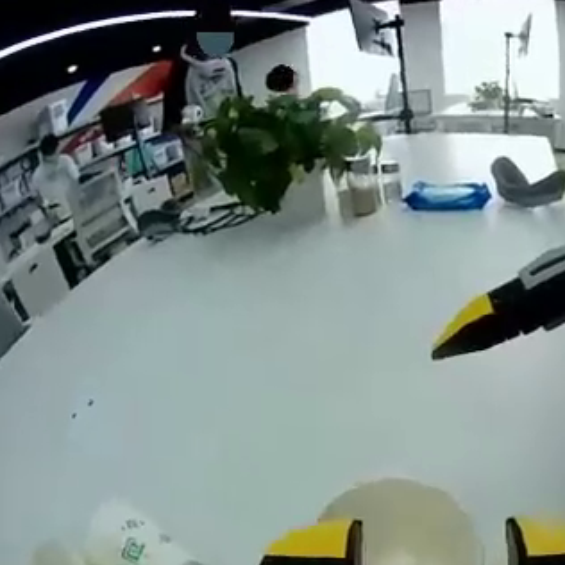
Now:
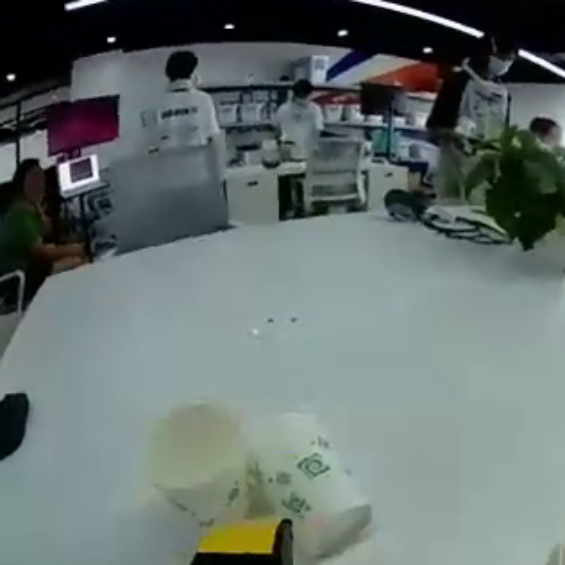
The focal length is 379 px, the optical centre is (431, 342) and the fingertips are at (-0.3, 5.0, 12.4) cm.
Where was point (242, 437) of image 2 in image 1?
[76, 556]
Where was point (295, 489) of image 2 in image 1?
out of view
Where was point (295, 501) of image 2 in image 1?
out of view
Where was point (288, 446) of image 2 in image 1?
[105, 543]
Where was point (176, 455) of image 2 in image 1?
out of view
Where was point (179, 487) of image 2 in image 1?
out of view
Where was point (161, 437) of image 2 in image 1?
out of view
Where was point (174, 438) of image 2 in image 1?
out of view
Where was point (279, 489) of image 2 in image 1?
out of view
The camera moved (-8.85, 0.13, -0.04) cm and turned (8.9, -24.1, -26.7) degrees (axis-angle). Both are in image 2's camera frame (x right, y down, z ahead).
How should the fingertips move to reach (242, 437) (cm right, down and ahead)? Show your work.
Match in image 1: (76, 556)
Lens distortion: too large to triangulate
Estimated depth: about 21.3 cm
Right of the camera: about -11.9 cm
Down from the camera: about 6.0 cm
From the fingertips = (right, down, depth) - fingertips = (-11.9, 6.0, 21.3) - (-0.3, 5.0, 12.4) = (-11.6, 1.0, 8.9) cm
Between the fingers? no
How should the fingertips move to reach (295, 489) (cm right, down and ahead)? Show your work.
Match in image 1: out of view, so can't triangulate
Estimated depth: about 20.7 cm
Right of the camera: about -8.2 cm
Down from the camera: about 8.9 cm
From the fingertips = (right, down, depth) - fingertips = (-8.2, 8.9, 20.7) - (-0.3, 5.0, 12.4) = (-7.9, 3.9, 8.3) cm
Between the fingers? no
